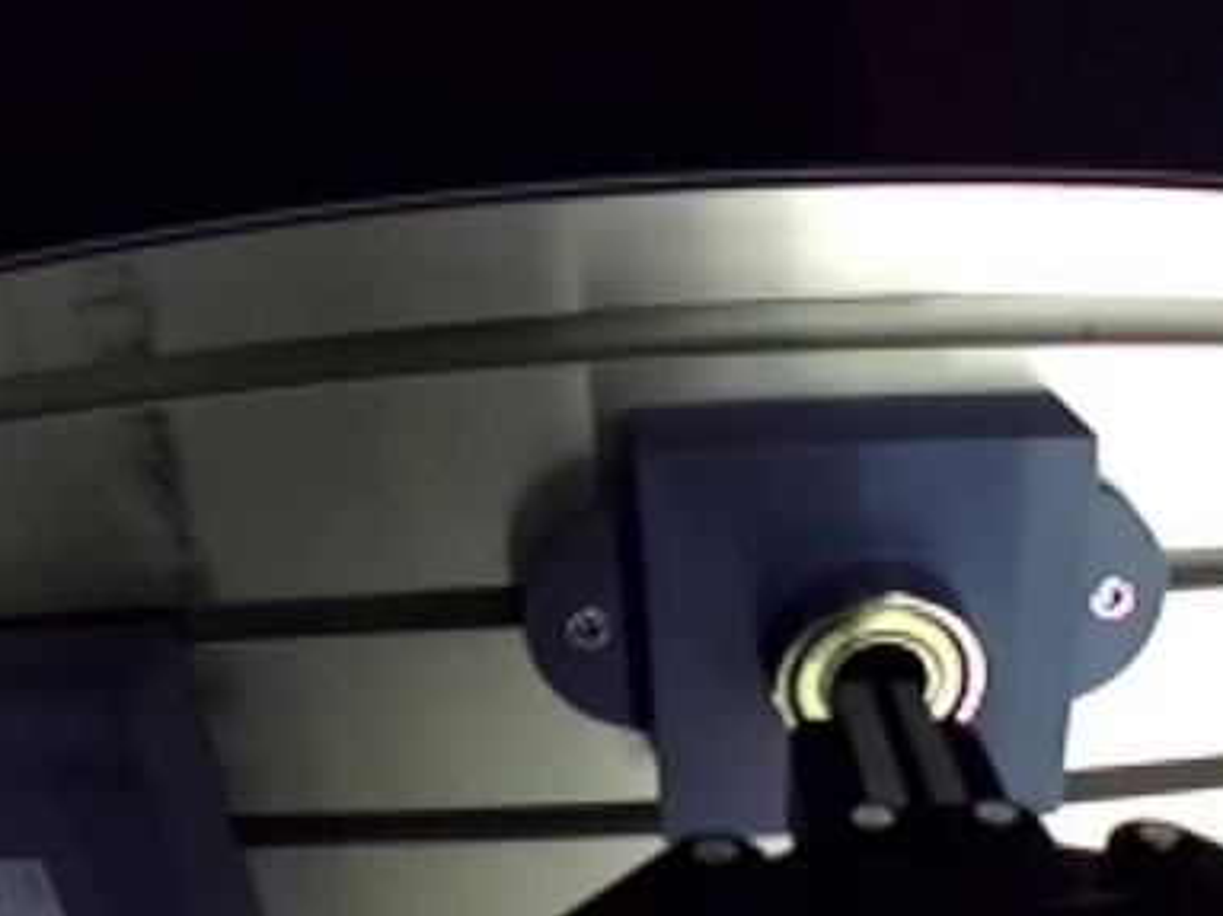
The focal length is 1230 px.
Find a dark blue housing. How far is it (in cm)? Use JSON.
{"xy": [847, 512], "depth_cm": 19.2}
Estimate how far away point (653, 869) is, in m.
0.129
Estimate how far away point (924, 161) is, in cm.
19.3
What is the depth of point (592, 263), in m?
0.198
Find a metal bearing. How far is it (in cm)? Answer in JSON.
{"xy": [841, 630], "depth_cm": 19.2}
